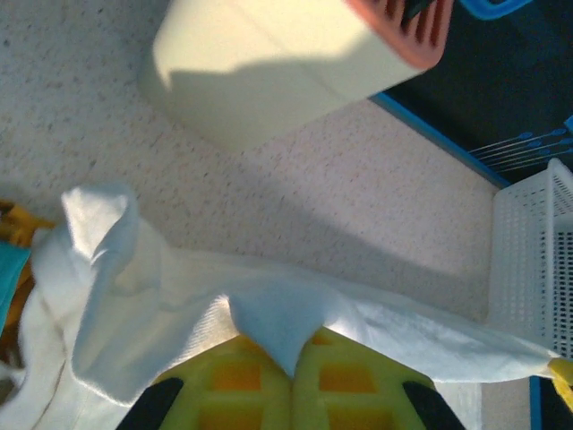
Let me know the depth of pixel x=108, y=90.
27.7cm
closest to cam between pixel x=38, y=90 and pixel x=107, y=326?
pixel x=107, y=326
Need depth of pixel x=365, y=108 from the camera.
46.3cm
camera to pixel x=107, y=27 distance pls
28.2cm
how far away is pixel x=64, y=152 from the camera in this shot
25.3cm
